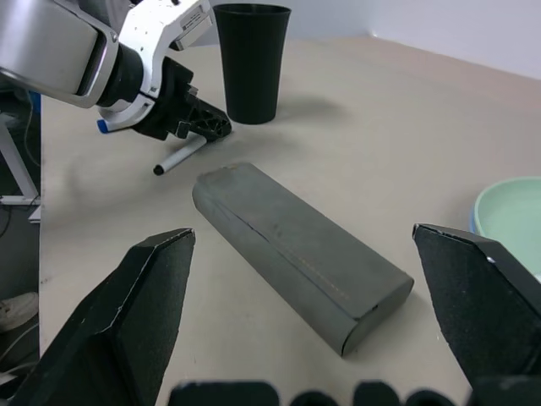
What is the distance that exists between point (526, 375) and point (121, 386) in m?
0.08

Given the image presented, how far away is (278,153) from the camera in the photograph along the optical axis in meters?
0.33

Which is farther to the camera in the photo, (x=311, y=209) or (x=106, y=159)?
(x=106, y=159)

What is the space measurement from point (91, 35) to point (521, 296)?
242 millimetres

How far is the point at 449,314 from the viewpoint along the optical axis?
0.08m

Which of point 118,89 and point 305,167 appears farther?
point 305,167

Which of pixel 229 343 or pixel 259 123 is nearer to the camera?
pixel 229 343

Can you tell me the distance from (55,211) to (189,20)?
0.573 feet

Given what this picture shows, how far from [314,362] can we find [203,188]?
13.1 cm

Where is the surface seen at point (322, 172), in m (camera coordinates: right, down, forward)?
(0.050, -0.028, 0.300)

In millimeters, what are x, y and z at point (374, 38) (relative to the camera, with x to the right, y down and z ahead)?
(263, -399, 802)

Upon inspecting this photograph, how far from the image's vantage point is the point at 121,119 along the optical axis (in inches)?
9.94

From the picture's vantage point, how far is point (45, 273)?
20.0 centimetres

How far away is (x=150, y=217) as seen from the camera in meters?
0.24

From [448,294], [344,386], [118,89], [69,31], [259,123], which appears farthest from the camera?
[259,123]

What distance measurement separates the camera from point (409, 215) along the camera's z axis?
0.831 ft

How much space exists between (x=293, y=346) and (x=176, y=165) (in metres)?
0.19

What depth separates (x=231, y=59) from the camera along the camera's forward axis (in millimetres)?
333

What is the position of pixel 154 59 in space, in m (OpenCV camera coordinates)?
(-0.081, -0.103, 0.238)

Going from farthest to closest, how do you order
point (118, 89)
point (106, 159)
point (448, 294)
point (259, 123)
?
point (259, 123) > point (106, 159) > point (118, 89) > point (448, 294)

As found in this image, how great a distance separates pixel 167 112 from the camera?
0.893 ft

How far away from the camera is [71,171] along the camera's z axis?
28.6 centimetres

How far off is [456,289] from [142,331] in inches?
2.84
